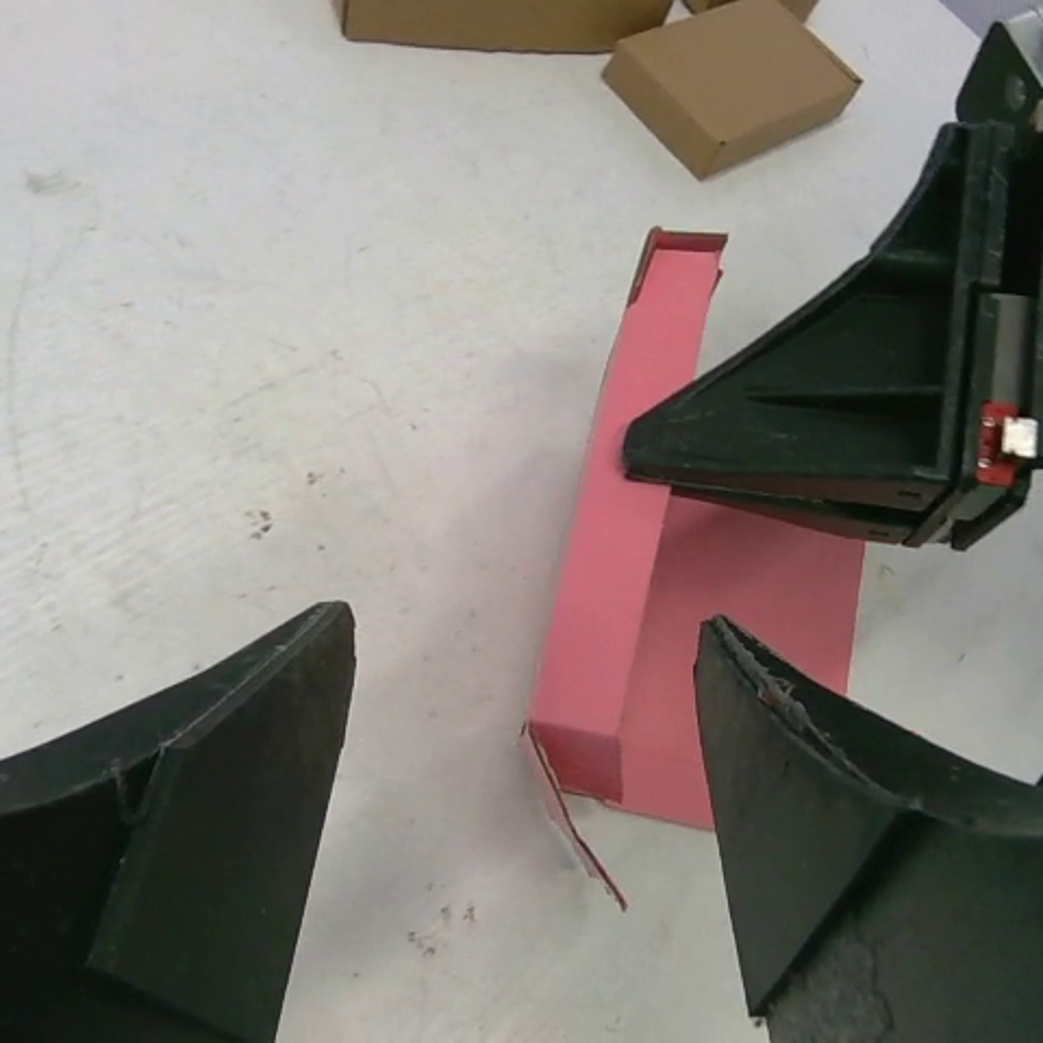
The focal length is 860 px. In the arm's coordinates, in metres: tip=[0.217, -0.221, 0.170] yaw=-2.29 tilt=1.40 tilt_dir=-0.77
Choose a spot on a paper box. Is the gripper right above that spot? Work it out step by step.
Paper box: at (594, 674)
Where the gripper would land: (401, 800)
Gap right in the picture ≈ 0.033 m
Gap up in the picture ≈ 0.016 m
Picture right, in the arm's axes = (cos(yaw), sin(yaw)) = (cos(-2.29), sin(-2.29)) = (-0.659, -0.752)
Picture up, in the arm's axes = (-sin(yaw), cos(yaw)) = (0.752, -0.659)
Move = gap right × picture right + gap up × picture up = 0.033 × (-0.659, -0.752) + 0.016 × (0.752, -0.659) = (-0.010, -0.035) m
Target = tip + move = (0.217, -0.221) + (-0.010, -0.035) = (0.207, -0.256) m
Length of the move = √((-0.010)² + (-0.035)²) = 0.036 m
Lined up (within 0.02 m)? 0.036 ≥ 0.02, so no
